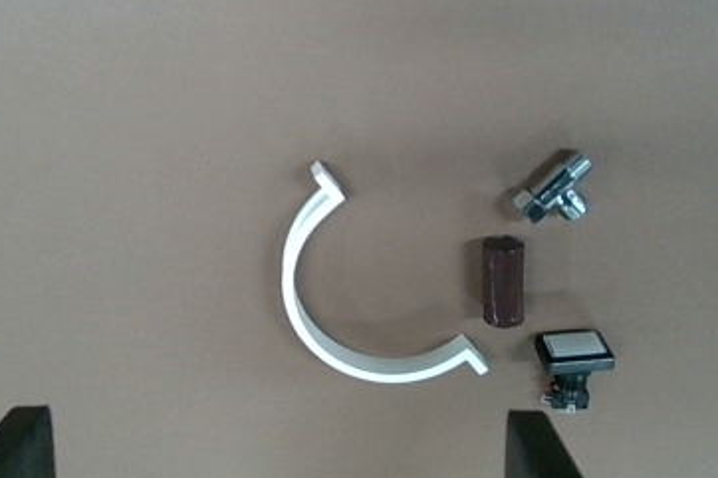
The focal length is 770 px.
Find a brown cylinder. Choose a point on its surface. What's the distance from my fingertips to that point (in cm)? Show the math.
Where the fingertips would meet: pixel (279, 453), depth ≈ 16.4 cm
Brown cylinder: pixel (500, 252), depth ≈ 54.7 cm
Ahead = object depth − fingertip depth = 54.7 − 16.4 = 38.3 cm
Right of the fingertips ≈ 13.3 cm
Down from the fingertips ≈ 0.2 cm
Distance = √(ahead² + right² + down²) = √(38.3² + 13.3² + 0.2²) = 40.5 cm
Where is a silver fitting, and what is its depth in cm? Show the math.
Pixel: (552, 193)
Opposite edges: (533, 221), (590, 163)
Apparent size = √((590 − 533)² + (221 − 163)²) = 81 px
True size ≈ 5.6 cm
Distance = focal length × true size ÷ apparent size = 770 × 5.6 ÷ 81 = 53.2 cm
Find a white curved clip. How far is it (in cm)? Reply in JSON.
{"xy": [421, 367], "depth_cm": 57.4}
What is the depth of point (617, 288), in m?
0.581
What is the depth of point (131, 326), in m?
0.569
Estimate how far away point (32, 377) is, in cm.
57.6
